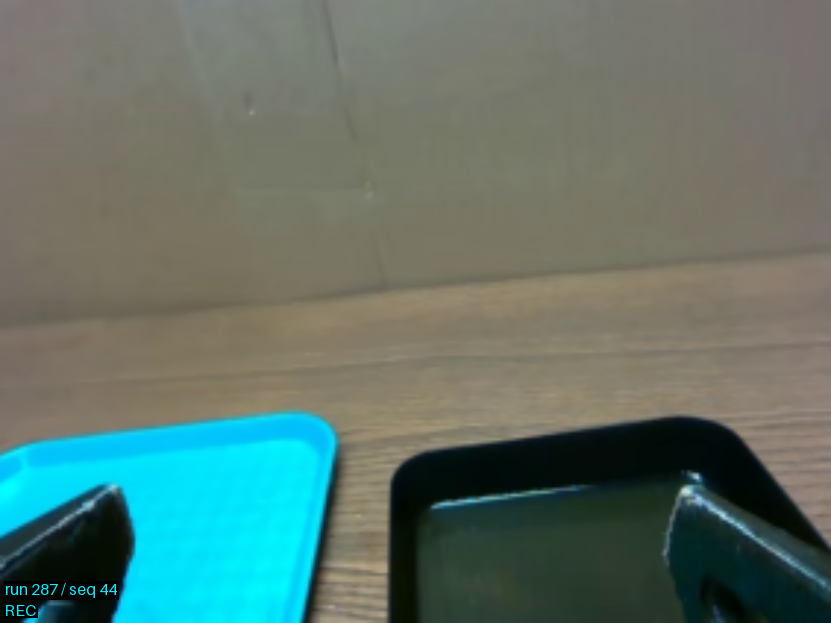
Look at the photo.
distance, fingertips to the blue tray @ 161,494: 356 mm.
